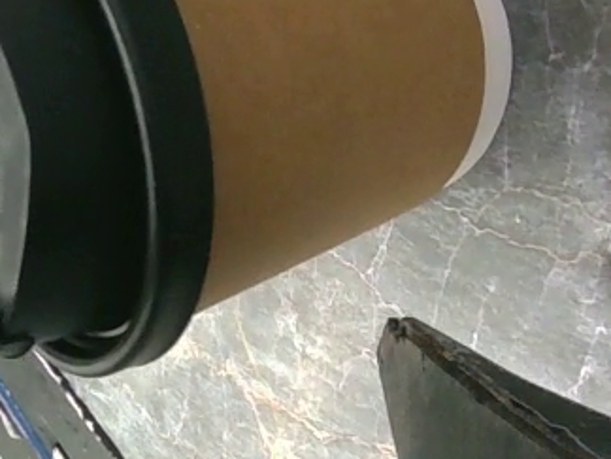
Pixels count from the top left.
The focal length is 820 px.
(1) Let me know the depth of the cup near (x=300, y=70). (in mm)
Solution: 124 mm
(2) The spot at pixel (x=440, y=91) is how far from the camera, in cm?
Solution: 15.2 cm
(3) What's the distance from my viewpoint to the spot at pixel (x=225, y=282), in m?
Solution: 0.127 m
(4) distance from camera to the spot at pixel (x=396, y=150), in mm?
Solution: 146 mm
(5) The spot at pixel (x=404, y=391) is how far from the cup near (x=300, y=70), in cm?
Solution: 5.5 cm
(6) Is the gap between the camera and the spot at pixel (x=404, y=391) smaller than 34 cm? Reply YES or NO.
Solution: YES
